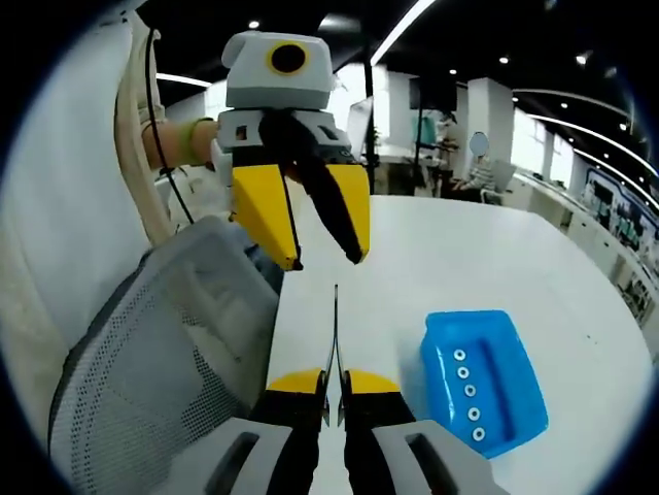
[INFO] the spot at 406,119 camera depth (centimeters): 347.8
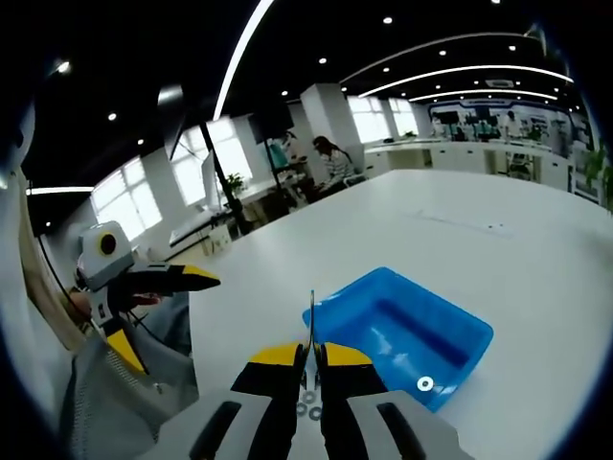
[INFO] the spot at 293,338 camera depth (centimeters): 25.2
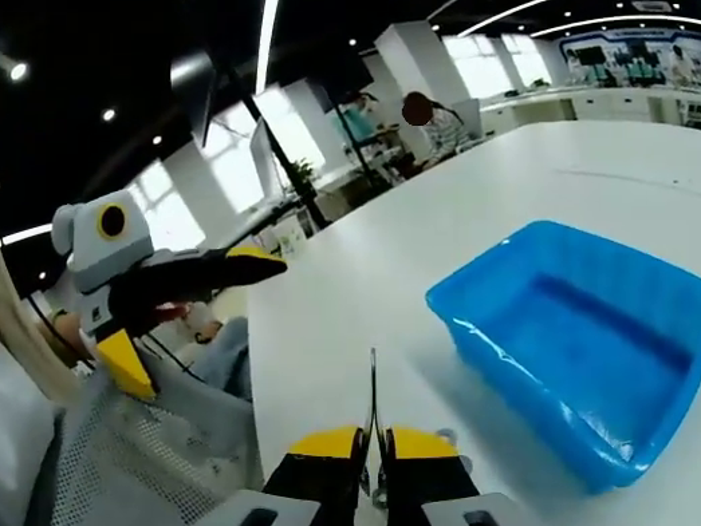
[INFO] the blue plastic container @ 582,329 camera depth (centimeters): 14.1
